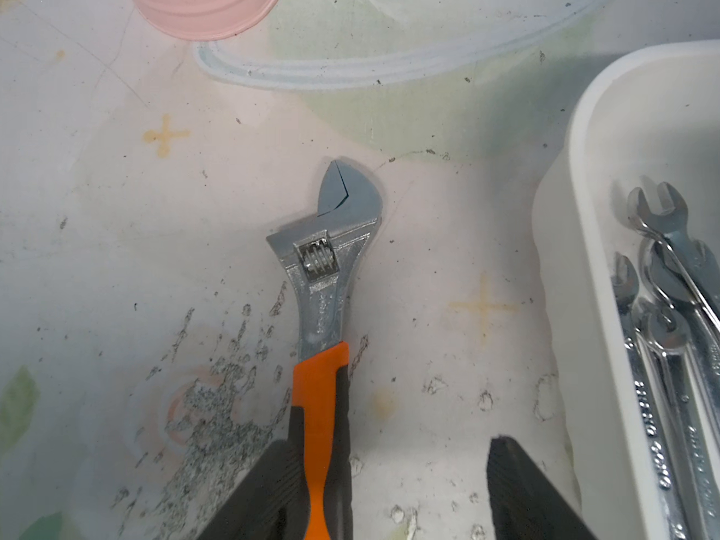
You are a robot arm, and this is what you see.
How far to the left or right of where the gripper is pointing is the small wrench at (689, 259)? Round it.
right: 15 cm
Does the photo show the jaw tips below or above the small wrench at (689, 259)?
below
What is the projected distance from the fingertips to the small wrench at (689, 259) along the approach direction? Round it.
10 cm
